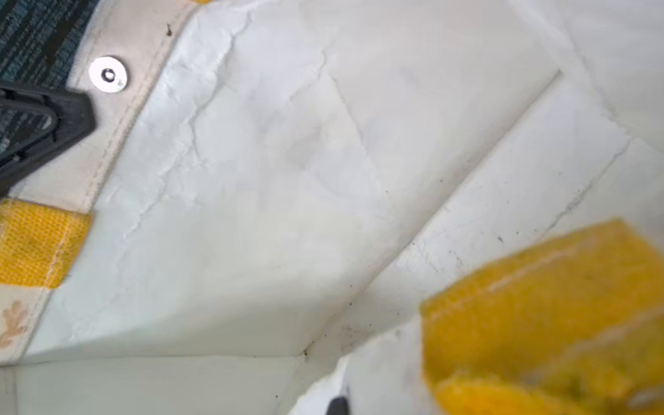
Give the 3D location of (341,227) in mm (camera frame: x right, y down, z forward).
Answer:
(7, 11, 287)

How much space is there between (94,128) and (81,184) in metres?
0.03

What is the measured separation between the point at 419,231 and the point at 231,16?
0.18 metres

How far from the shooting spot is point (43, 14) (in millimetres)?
537

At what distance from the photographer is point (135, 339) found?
279mm

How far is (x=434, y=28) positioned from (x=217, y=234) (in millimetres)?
160

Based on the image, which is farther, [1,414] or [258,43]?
[1,414]

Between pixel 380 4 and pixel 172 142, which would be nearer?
pixel 380 4

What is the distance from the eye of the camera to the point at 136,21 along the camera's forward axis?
174 mm

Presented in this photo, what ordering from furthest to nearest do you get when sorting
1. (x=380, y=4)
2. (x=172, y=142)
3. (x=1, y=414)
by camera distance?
(x=1, y=414) → (x=172, y=142) → (x=380, y=4)

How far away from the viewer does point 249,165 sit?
23.5cm

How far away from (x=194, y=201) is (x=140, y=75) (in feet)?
0.23

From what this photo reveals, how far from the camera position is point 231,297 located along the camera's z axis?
29.7cm

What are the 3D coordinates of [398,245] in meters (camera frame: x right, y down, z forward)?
(0.046, 0.023, 0.299)

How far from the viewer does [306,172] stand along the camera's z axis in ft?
0.83

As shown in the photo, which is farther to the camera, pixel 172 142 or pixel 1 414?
pixel 1 414

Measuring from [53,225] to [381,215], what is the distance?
0.585ft

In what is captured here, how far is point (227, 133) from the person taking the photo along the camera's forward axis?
216 millimetres

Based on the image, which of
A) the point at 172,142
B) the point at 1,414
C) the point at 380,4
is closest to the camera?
the point at 380,4

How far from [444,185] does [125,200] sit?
18.1 centimetres

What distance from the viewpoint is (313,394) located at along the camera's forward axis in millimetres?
105

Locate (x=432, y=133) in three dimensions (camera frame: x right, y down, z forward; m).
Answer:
(0.059, -0.041, 0.247)

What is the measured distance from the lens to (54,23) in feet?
1.80
